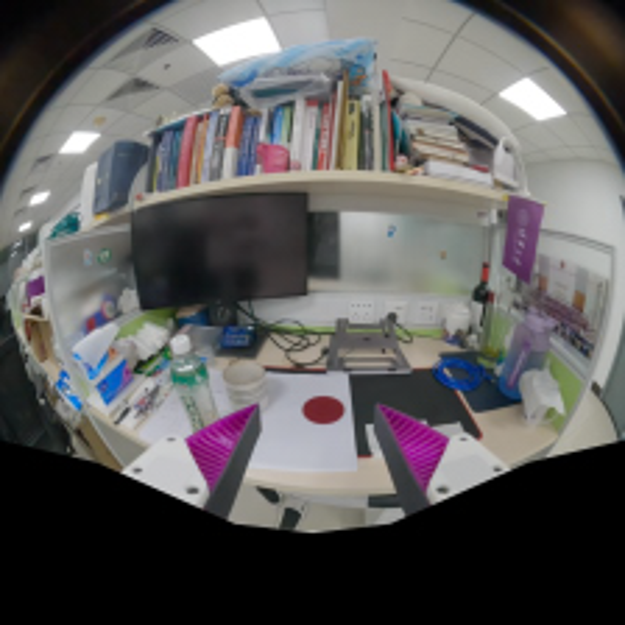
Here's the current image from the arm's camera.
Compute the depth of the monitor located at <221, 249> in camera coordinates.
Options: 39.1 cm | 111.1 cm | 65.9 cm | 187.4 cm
65.9 cm
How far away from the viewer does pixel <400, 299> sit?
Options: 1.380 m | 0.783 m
0.783 m
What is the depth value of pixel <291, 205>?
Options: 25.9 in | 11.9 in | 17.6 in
25.9 in
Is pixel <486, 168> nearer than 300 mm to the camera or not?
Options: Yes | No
No
